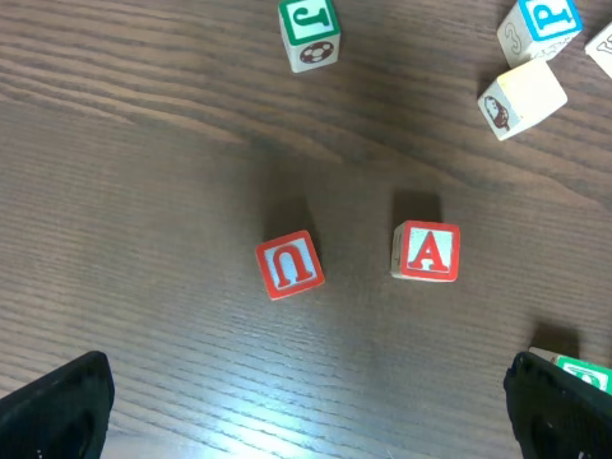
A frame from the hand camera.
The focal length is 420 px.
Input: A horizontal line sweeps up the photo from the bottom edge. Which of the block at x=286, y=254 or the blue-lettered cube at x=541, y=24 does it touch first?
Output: the block
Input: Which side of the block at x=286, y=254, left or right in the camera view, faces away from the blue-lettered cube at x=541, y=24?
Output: left
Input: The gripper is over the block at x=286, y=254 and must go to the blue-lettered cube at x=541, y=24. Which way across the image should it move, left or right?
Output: right
